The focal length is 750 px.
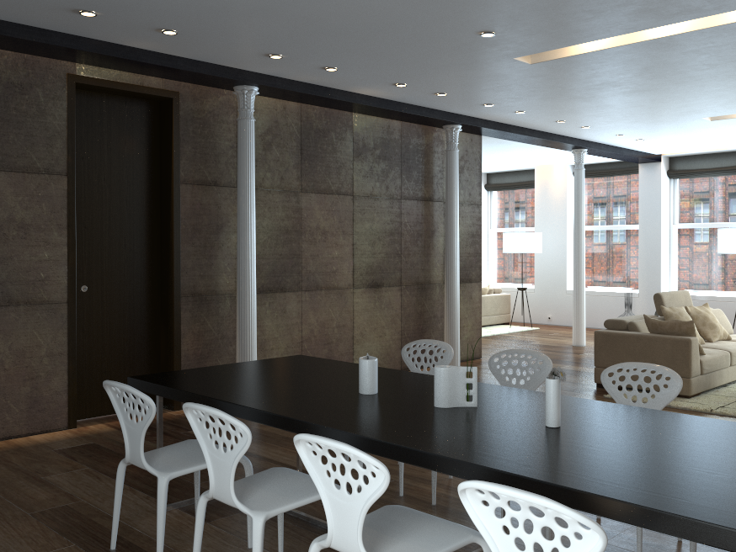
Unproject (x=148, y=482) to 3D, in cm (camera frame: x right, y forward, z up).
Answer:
(-133, 461, -126)

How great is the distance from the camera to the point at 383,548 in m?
2.48

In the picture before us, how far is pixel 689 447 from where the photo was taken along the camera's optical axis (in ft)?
8.47

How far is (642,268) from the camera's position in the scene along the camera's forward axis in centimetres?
1268

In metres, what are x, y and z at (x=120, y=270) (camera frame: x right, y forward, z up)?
(-2.13, 6.49, 0.05)

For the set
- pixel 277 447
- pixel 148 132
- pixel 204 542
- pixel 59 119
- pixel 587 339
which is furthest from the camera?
pixel 587 339

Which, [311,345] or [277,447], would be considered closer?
[277,447]

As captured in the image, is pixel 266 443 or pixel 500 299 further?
pixel 500 299

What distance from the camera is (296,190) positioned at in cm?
751

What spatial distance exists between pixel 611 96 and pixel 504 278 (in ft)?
25.6

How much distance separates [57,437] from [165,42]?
3.10 metres

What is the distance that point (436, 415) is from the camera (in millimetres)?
3104

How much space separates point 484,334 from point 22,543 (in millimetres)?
9361

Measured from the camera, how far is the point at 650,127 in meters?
9.51

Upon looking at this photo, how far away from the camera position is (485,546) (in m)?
2.55

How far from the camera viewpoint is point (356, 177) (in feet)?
26.5

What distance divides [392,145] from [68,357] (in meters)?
4.22

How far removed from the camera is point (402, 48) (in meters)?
5.80

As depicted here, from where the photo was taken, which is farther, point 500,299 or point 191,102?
point 500,299

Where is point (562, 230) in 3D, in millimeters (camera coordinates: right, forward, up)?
(3614, 13751, 835)

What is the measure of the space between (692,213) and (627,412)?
34.0 feet

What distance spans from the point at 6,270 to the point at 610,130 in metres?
7.41

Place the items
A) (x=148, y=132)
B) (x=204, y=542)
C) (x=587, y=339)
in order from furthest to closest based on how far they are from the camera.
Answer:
(x=587, y=339) → (x=148, y=132) → (x=204, y=542)
